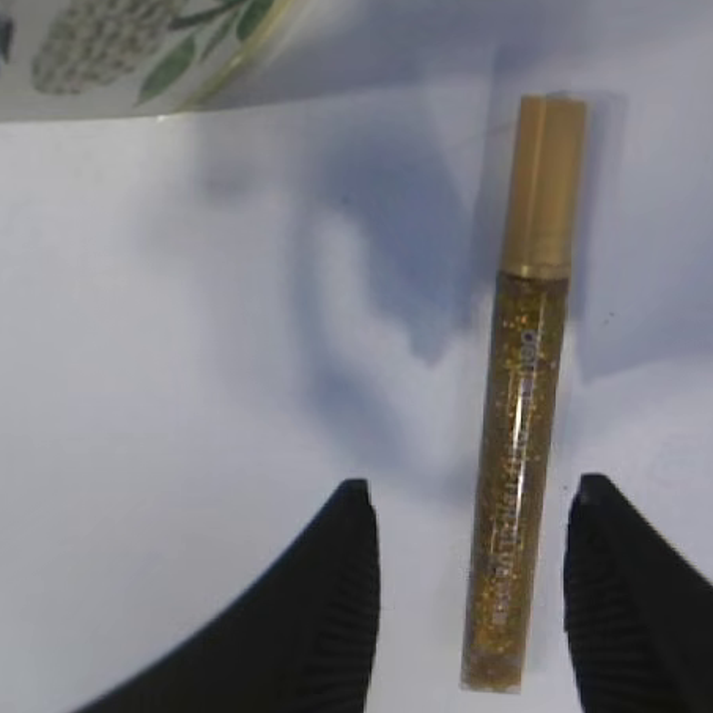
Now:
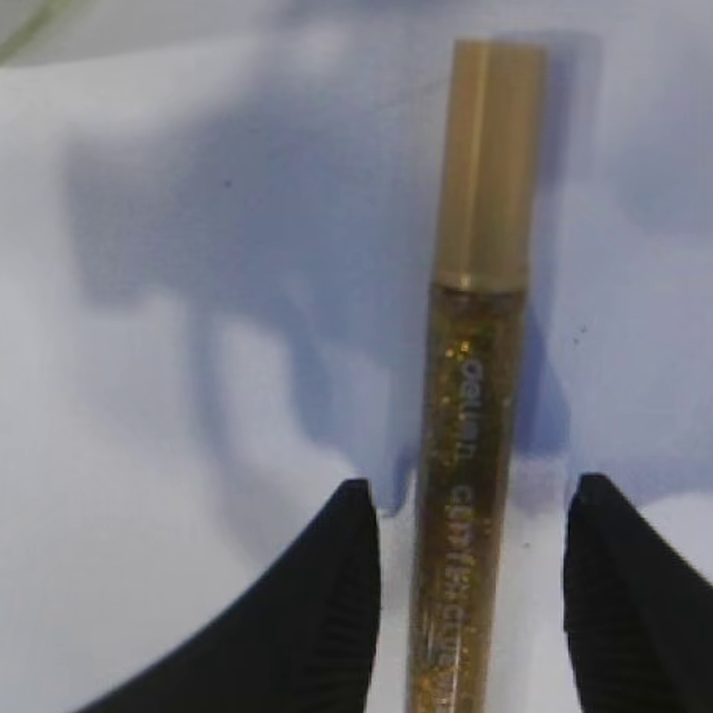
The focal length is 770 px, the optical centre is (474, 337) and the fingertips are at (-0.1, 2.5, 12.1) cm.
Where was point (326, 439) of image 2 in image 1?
[418, 392]
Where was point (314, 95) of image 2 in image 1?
[414, 132]
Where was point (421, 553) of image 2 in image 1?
[482, 485]
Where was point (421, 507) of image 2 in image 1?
[485, 444]
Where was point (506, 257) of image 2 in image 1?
[556, 252]
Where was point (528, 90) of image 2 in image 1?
[574, 131]
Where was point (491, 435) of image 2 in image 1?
[541, 388]
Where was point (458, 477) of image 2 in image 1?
[516, 423]
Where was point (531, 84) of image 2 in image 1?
[576, 128]
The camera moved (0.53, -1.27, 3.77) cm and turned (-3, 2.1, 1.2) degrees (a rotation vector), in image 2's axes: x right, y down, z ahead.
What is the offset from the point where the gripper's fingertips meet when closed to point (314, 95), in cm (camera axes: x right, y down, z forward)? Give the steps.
In image 1: (414, 132)
Lens distortion: small
With the camera's turn undone = (414, 132) rotated by (3, -2.1, -1.2) degrees = (380, 89)
Shift in x = 380 - 314 = 66 px
Pixels from centre = 380 - 474 = -94 px
Depth = (focal length * move right - pixels from centre * move ahead) / shift = (770 * 0.53 - (-94) * 3.77) / 66 = (408.1 - (-354.38)) / 66 = 762.48 / 66 = 11.6 cm
Right of the camera = (x - centre x) * depth / focal length = (314 - 474) * 11.6 / 770 = -2.4 cm
Down from the camera = (y - centre y) * depth / focal length = (95 - 337) * 11.6 / 770 = -3.6 cm
From the fingertips = (right, down, depth) - fingertips = (-2.4, -3.6, 11.6) - (-0.1, 2.5, 12.1) = (-2.3, -6.1, -0.5) cm
Between the fingers? no
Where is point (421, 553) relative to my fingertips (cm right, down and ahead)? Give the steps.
In image 1: (482, 485)
Lens distortion: small
With the camera's turn undone = (482, 485) rotated by (3, -2.1, -1.2) degrees = (456, 444)
Shift in y = 444 - 553 = -109 px
Pixels from centre = 444 - 337 = 107 px
Depth = (focal length * move down - pixels from centre * move ahead) / shift = (770 * (-1.27) - 107 * 3.77) / (-109) = (-977.9 - 403.39) / (-109) = -1381.29 / (-109) = 12.7 cm
Right of the camera = (x - centre x) * depth / focal length = (421 - 474) * 12.7 / 770 = -0.9 cm
Down from the camera = (y - centre y) * depth / focal length = (553 - 337) * 12.7 / 770 = 3.6 cm
From the fingertips = (right, down, depth) - fingertips = (-0.9, 3.6, 12.7) - (-0.1, 2.5, 12.1) = (-0.8, 1.1, 0.6) cm
Between the fingers? maybe
